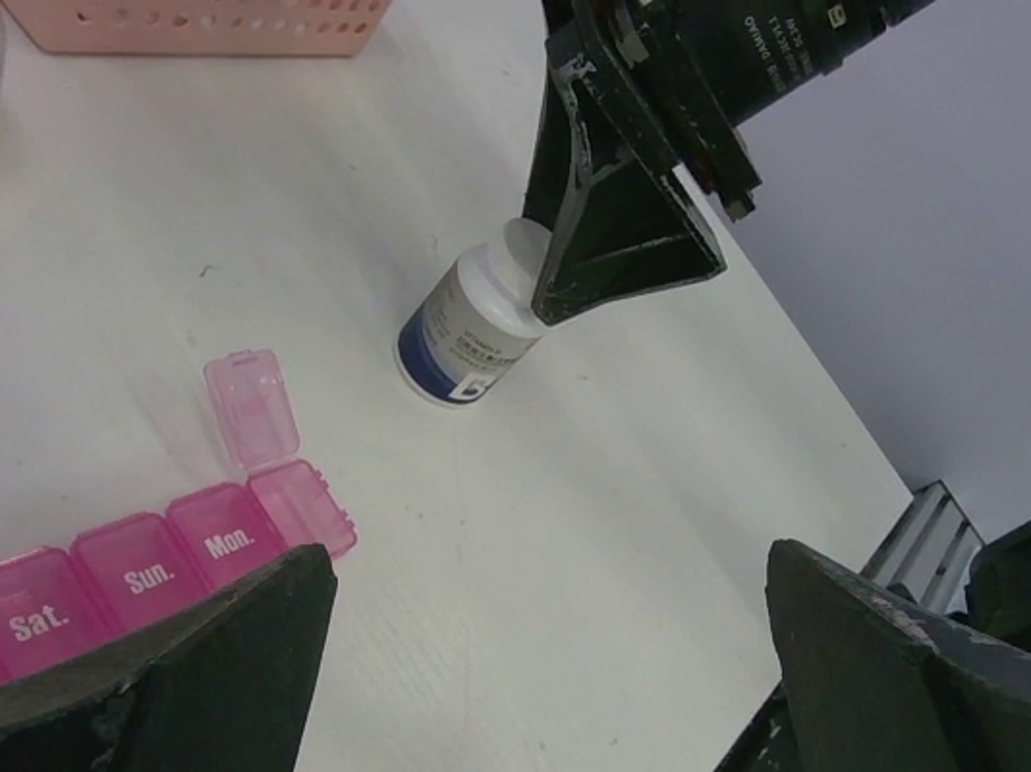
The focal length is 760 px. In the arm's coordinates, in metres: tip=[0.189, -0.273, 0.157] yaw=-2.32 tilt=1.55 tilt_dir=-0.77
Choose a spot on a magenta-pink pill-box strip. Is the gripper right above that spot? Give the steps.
Magenta-pink pill-box strip: pixel (20, 616)
Spot straight below the gripper: (280, 749)
Gap right in the image ≈ -0.082 m
Gap up in the image ≈ 0.014 m
Image right, in the arm's axes = (cos(yaw), sin(yaw)) = (cos(-2.32), sin(-2.32)) = (-0.681, -0.732)
Image up, in the arm's axes = (-sin(yaw), cos(yaw)) = (0.732, -0.681)
Move = gap right × image right + gap up × image up = -0.082 × (-0.681, -0.732) + 0.014 × (0.732, -0.681) = (0.066, 0.050) m
Goal = tip + move = (0.189, -0.273) + (0.066, 0.050) = (0.255, -0.223) m
Distance to move = √(0.066² + 0.050²) = 0.083 m
Lined up (within 0.02 m)? 0.083 ≥ 0.02, so no
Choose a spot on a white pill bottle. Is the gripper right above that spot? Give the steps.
White pill bottle: pixel (475, 327)
Spot straight below the gripper: (280, 749)
Gap right in the image ≈ 0.027 m
Gap up in the image ≈ 0.165 m
Image right, in the arm's axes = (cos(yaw), sin(yaw)) = (cos(-2.32), sin(-2.32)) = (-0.681, -0.732)
Image up, in the arm's axes = (-sin(yaw), cos(yaw)) = (0.732, -0.681)
Move = gap right × image right + gap up × image up = 0.027 × (-0.681, -0.732) + 0.165 × (0.732, -0.681) = (0.102, -0.132) m
Goal = tip + move = (0.189, -0.273) + (0.102, -0.132) = (0.291, -0.405) m
Distance to move = √(0.102² + (-0.132)²) = 0.167 m
Lined up (within 0.02 m)? 0.167 ≥ 0.02, so no
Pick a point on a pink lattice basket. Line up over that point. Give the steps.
Pink lattice basket: pixel (307, 27)
Spot straight below the gripper: (280, 749)
Gap right in the image ≈ -0.078 m (measured in the arm's xy plane; from this camera angle, the point appears right of the landing spot)
Gap up in the image ≈ 0.357 m
Image right, in the arm's axes = (cos(yaw), sin(yaw)) = (cos(-2.32), sin(-2.32)) = (-0.681, -0.732)
Image up, in the arm's axes = (-sin(yaw), cos(yaw)) = (0.732, -0.681)
Move = gap right × image right + gap up × image up = -0.078 × (-0.681, -0.732) + 0.357 × (0.732, -0.681) = (0.314, -0.186) m
Goal = tip + move = (0.189, -0.273) + (0.314, -0.186) = (0.503, -0.459) m
Distance to move = √(0.314² + (-0.186)²) = 0.365 m
Lined up before moving (within 0.02 m)? 0.365 ≥ 0.02, so no
